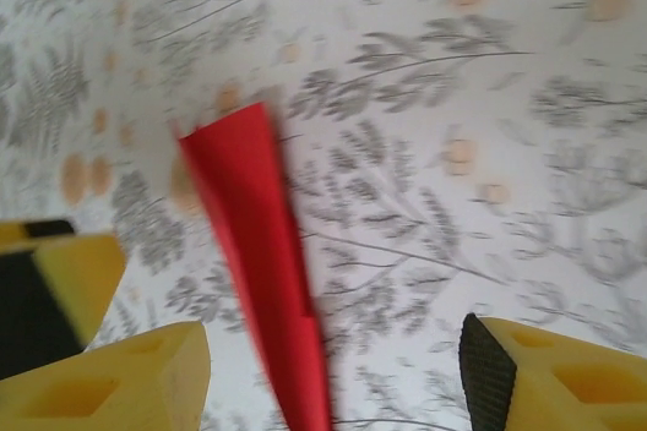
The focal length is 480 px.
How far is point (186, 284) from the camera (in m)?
0.273
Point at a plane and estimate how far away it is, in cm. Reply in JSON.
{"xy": [261, 257], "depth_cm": 23.0}
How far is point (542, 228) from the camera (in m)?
0.160
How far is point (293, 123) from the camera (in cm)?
22.9
